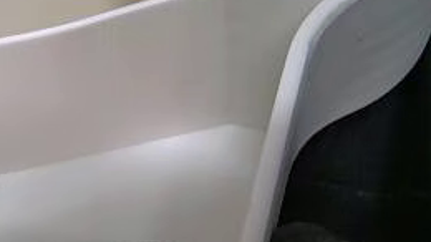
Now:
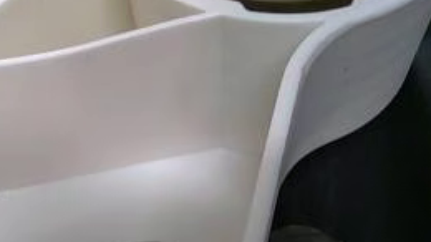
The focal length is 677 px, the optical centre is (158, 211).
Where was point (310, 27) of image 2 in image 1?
out of view
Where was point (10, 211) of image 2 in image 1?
[15, 192]
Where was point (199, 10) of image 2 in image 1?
out of view
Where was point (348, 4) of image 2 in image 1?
out of view
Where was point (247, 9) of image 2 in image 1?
out of view
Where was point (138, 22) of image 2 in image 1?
out of view
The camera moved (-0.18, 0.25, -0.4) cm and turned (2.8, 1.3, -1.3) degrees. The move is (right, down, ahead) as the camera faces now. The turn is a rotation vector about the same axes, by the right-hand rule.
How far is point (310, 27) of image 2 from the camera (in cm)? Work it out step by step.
Match in image 1: out of view, so can't triangulate
Depth: about 10.4 cm
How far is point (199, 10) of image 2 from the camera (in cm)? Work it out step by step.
Match in image 1: out of view, so can't triangulate
Depth: about 11.3 cm
